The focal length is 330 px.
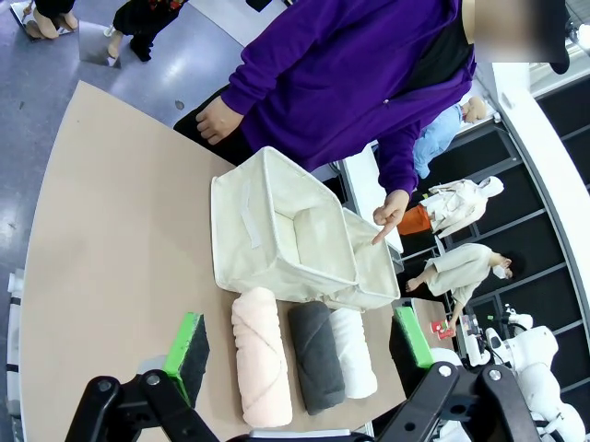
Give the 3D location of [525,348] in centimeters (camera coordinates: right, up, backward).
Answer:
(56.5, -29.8, -64.1)

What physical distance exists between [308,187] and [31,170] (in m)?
1.08

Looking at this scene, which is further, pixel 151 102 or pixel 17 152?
pixel 151 102

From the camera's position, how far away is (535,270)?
3.49m

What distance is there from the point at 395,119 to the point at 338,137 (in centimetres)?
13.3

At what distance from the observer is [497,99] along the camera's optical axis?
12.467 feet

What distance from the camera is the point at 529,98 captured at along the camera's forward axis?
12.388 ft

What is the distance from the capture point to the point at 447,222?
3028 millimetres

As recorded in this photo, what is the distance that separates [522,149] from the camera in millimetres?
3840

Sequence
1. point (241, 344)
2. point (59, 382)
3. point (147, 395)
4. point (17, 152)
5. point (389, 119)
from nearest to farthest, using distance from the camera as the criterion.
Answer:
point (147, 395) < point (59, 382) < point (241, 344) < point (389, 119) < point (17, 152)

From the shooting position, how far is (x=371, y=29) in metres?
0.50

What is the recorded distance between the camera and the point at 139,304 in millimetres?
392

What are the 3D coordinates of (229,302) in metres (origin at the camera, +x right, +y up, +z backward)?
(-0.108, -0.125, -0.533)

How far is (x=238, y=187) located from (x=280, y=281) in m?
0.18

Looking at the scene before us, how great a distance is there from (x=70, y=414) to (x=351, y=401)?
64.2cm

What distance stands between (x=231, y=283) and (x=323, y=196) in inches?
12.49

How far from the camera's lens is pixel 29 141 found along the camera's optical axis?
3.281 feet

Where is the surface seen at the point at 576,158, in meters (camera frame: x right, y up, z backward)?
(3.790, 0.912, -3.276)

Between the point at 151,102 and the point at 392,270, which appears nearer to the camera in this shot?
the point at 392,270

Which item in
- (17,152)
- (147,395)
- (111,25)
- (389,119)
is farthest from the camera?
(111,25)

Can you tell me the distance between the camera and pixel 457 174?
4.46m

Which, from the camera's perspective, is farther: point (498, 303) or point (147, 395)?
point (498, 303)

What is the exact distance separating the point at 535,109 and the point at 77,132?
17.209 feet
